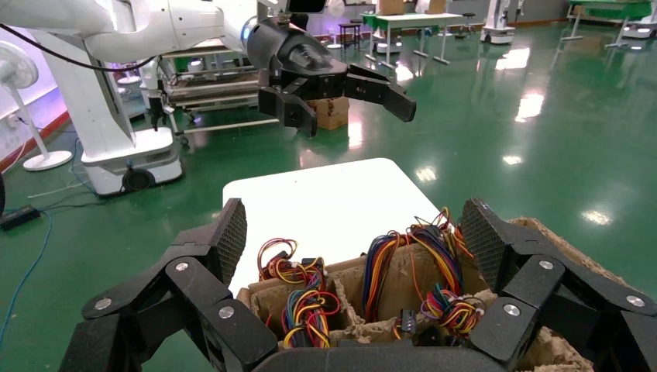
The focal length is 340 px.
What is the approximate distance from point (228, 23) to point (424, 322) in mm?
469

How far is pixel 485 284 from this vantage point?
404 mm

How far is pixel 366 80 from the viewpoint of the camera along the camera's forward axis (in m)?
0.342

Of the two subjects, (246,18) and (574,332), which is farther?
(246,18)

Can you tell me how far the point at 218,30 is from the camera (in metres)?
0.517

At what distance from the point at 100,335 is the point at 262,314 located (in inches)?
12.36

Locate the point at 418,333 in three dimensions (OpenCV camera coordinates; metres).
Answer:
(0.092, 0.151, 0.353)

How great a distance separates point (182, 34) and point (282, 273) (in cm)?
40.6

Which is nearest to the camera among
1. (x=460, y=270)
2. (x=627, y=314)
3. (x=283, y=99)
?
(x=627, y=314)

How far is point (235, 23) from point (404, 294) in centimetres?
42.9

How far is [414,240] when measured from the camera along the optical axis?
1.391 ft

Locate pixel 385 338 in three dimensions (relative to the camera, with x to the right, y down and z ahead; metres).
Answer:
(0.056, 0.153, 0.346)

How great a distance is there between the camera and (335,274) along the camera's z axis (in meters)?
0.396

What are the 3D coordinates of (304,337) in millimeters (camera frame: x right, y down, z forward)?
(-23, 134, 305)

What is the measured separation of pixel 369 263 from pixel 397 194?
25.21 inches

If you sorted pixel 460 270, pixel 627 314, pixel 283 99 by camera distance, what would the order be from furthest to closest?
1. pixel 460 270
2. pixel 283 99
3. pixel 627 314

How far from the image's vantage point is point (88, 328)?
76 millimetres

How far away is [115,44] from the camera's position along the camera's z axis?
52.4cm

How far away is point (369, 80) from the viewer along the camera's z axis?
342 mm

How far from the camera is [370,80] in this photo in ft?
1.120

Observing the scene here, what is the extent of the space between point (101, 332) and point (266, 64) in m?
0.364

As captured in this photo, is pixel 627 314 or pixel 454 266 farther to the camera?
pixel 454 266

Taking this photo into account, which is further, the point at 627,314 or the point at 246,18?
the point at 246,18
